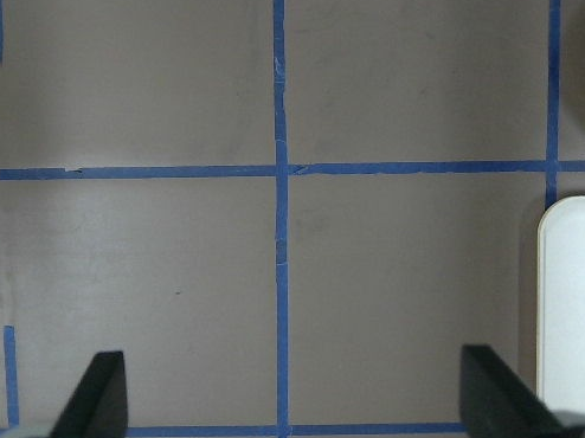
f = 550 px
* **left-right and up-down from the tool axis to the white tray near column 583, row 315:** 28.5 cm right, then 11.5 cm down
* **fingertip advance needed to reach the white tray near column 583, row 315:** 31.9 cm
